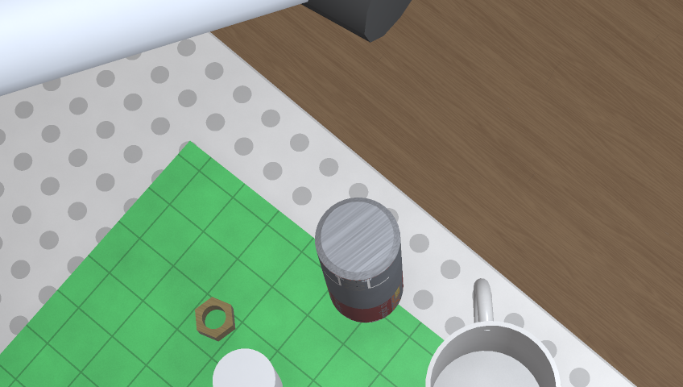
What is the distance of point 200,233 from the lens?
37.63 inches

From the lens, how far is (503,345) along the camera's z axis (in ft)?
2.908

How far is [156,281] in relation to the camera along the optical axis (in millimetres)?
947

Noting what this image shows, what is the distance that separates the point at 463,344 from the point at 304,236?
0.149 meters

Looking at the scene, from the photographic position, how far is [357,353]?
0.923m

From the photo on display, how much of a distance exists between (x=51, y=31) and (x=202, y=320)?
350 mm

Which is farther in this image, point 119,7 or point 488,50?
point 488,50

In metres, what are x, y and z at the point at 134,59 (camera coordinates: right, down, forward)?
(-0.158, -0.102, 1.004)

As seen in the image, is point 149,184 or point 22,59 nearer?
point 22,59

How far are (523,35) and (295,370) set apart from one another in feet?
3.329

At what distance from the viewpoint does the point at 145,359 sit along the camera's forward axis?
0.930 m

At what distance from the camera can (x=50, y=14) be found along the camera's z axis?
615mm

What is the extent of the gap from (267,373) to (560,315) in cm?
90.7

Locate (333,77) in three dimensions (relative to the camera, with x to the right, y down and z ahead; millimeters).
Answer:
(-12, -161, 1831)

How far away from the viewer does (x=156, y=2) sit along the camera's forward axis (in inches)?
25.48

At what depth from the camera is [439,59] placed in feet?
6.002

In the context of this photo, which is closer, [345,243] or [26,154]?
[345,243]

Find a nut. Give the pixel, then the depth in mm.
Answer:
(209, 308), 928 mm
